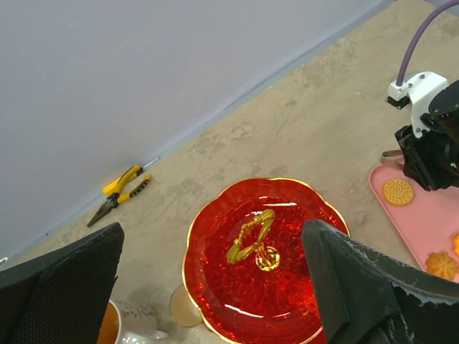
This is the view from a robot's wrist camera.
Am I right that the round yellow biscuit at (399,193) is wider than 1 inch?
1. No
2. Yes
2
